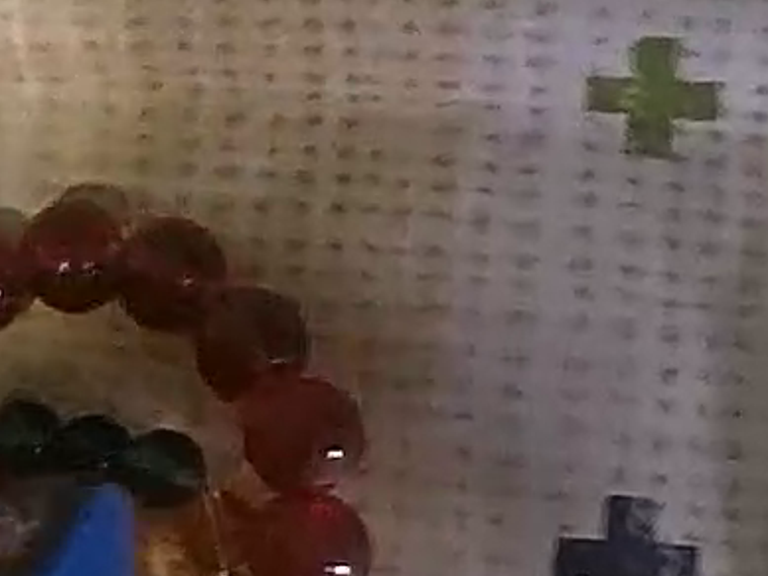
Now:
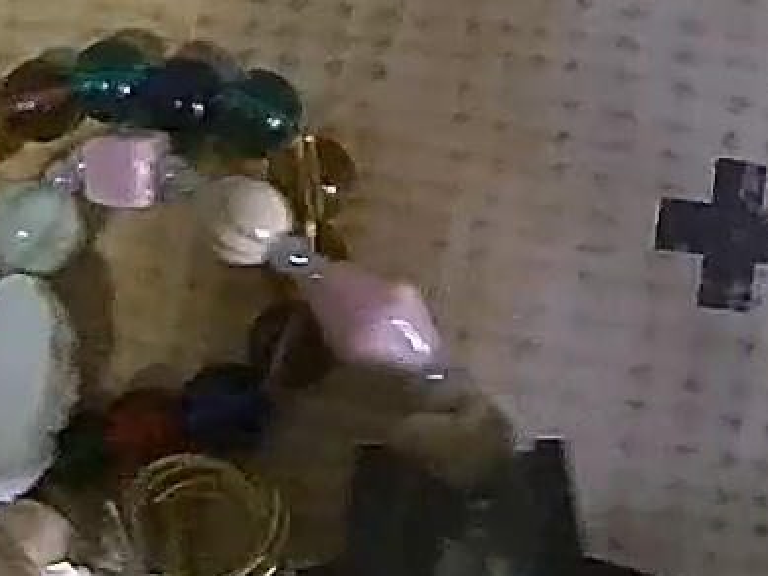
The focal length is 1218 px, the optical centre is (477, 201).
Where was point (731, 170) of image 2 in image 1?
[620, 506]
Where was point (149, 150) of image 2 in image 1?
hidden
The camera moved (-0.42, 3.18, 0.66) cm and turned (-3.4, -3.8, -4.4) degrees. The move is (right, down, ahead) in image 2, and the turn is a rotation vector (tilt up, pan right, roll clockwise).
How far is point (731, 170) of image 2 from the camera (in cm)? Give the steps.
In image 1: (620, 506)
Lens distortion: too large to triangulate
Depth by eye ≈ 12.9 cm
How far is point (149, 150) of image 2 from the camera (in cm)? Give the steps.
In image 1: hidden, so can't triangulate
Depth by eye ≈ 12.9 cm
